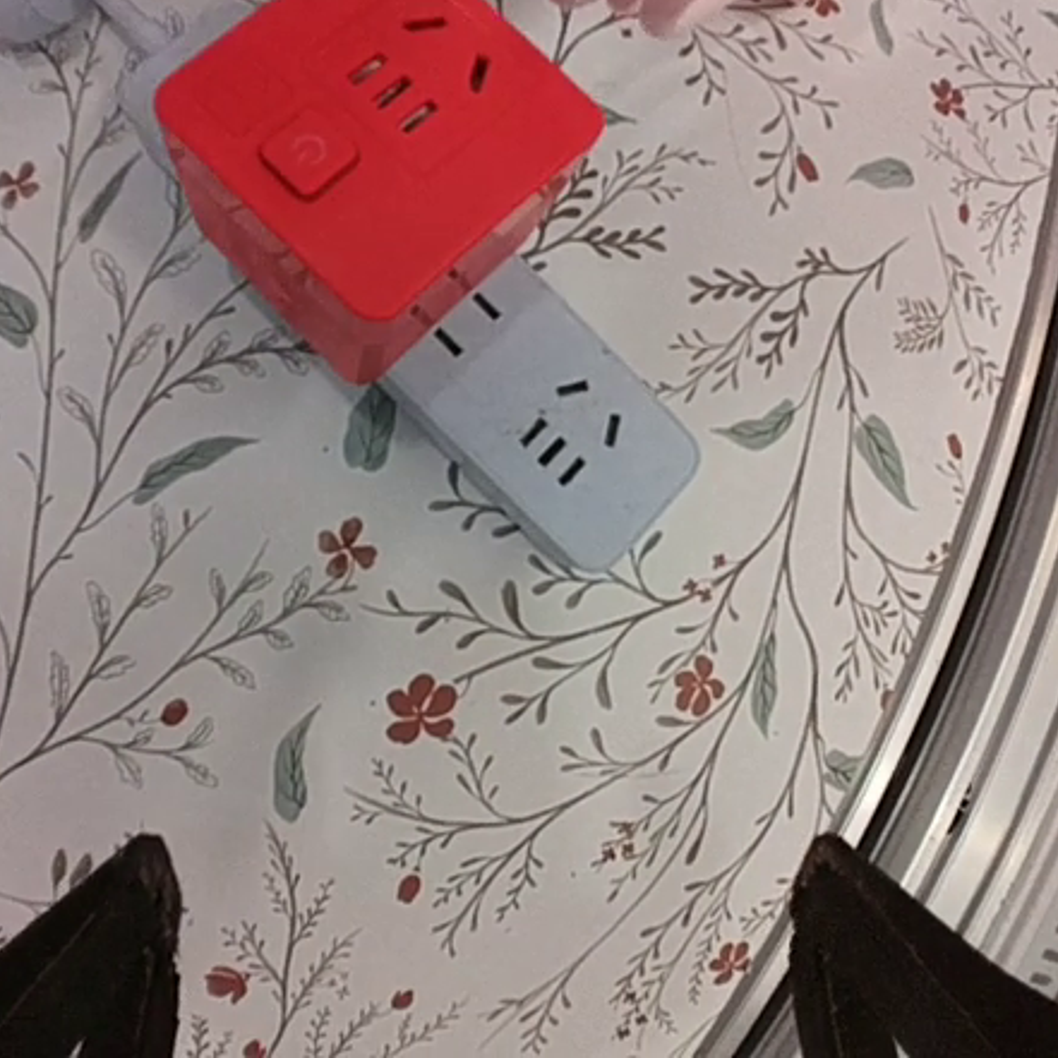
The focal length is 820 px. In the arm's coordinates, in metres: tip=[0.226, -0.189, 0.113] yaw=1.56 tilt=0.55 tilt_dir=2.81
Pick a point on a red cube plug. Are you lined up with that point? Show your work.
Red cube plug: pixel (373, 140)
Where the gripper would land: (404, 710)
Error right in the picture ~ -0.015 m
Error up in the picture ~ 0.110 m
Picture right, in the arm's axes = (cos(yaw), sin(yaw)) = (cos(1.56), sin(1.56)) = (0.011, 1.000)
Picture up, in the arm's axes = (-sin(yaw), cos(yaw)) = (-1.000, 0.011)
Move = error right * picture right + error up * picture up = -0.015 * (0.011, 1.000) + 0.110 * (-1.000, 0.011) = (-0.110, -0.014) m
Target = tip + move = (0.226, -0.189) + (-0.110, -0.014) = (0.116, -0.203) m
Distance to move = sqrt((-0.110)**2 + (-0.014)**2) = 0.111 m
Lined up (within 0.02 m)? 0.111 >= 0.02, so no
